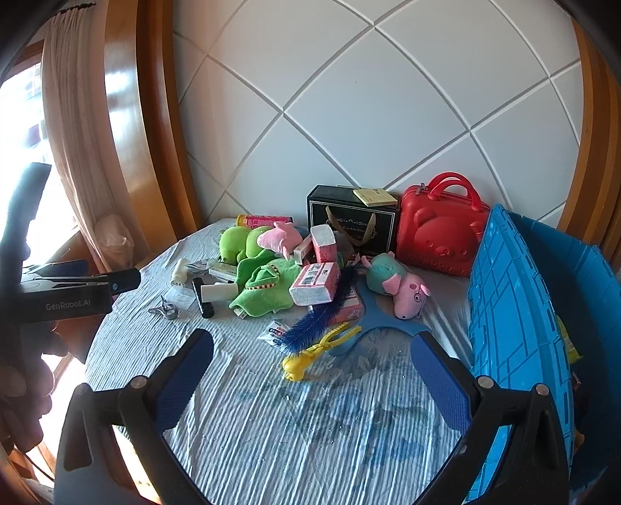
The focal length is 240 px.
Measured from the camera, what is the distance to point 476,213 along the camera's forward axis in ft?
1.733

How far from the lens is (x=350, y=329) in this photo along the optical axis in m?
0.538

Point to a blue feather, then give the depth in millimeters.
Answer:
[318,317], 508 millimeters

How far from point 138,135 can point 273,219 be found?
71.7 cm

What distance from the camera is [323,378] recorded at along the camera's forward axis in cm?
45.9

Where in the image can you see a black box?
(351, 220)

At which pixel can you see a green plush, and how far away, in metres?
(266, 289), 0.589 metres

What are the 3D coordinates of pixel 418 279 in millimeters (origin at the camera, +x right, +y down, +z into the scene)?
(282, 42, 578)

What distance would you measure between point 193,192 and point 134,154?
0.356m

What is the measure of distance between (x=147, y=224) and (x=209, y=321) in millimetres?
820

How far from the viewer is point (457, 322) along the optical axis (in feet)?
1.742

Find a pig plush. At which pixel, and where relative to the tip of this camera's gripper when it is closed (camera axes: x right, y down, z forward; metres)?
[400,286], offset (0.227, 0.021, 0.443)

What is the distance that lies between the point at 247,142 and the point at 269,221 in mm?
313

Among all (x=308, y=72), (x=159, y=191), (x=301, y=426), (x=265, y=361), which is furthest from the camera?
(x=159, y=191)

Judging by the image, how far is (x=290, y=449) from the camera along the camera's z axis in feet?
1.118

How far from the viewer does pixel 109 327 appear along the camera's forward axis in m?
0.543

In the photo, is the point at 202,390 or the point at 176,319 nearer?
the point at 202,390

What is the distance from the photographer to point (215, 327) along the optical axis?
569 mm

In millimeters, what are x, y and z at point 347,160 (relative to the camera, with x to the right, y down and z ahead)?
(122, -335, 725)

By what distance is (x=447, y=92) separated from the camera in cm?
47.4

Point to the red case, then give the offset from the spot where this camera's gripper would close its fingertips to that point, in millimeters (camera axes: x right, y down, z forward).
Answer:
(441, 237), offset (362, -108, 460)

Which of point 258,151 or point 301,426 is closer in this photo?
point 301,426

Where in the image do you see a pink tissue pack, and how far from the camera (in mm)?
(316, 284), 509 mm
